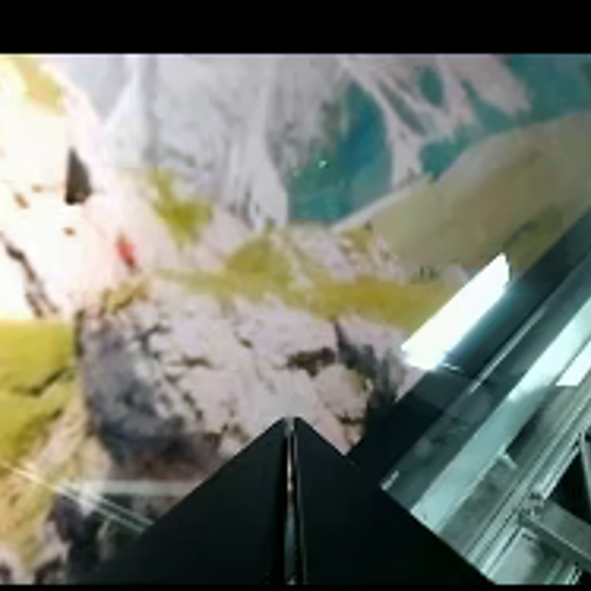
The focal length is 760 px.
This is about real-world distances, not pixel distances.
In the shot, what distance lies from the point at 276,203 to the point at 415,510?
0.263 metres

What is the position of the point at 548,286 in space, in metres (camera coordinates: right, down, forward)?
(0.234, -0.009, 0.707)

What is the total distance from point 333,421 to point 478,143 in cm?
25.6

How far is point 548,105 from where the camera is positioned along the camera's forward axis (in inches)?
26.57

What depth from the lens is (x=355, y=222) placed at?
49.6 centimetres

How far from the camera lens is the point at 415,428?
1.861 feet

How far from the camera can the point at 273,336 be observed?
1.463 feet

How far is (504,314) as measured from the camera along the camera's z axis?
0.652m

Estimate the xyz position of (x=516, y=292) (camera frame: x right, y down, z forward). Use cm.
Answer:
(19.2, -0.3, 66.3)

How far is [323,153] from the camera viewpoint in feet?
1.542

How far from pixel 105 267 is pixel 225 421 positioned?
0.115 metres

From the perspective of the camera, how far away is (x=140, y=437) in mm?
382

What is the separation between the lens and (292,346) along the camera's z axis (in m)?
0.458

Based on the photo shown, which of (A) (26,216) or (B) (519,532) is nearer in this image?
(A) (26,216)

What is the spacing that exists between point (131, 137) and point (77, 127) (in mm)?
29

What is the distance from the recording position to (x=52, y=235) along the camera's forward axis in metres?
0.344

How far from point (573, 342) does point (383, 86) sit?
1.170 ft

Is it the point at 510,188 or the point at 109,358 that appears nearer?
the point at 109,358

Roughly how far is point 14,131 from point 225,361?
163 mm

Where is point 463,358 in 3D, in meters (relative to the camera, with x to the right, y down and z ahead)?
(0.134, 0.051, 0.609)
